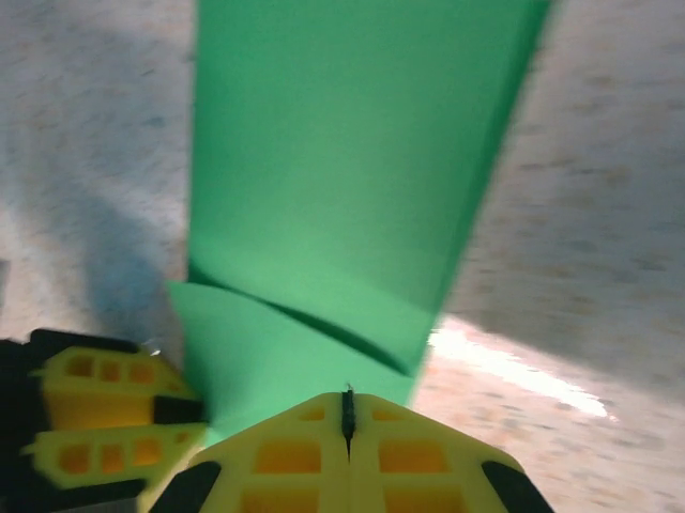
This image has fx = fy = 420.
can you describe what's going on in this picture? a smooth green surface that looks like paper or card lies across a pale speckled floor or tabletop, with another green piece or flap at its lower end. yellow and black gripper parts show along the bottom and lower left. there's a bright glare on the right and some soft shadows.
From where this photo was taken, how far away is the paper located at (333, 182) in cm? Digits only. 11.9
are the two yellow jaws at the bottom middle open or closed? they look closed, with their tips together.
How far apart, point to point, are the paper located at (333, 182) and the point at (260, 28) in cm? Digits only. 4.8
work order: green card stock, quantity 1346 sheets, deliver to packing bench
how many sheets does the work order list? it lists 1346 sheets.
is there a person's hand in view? no, there isn't.
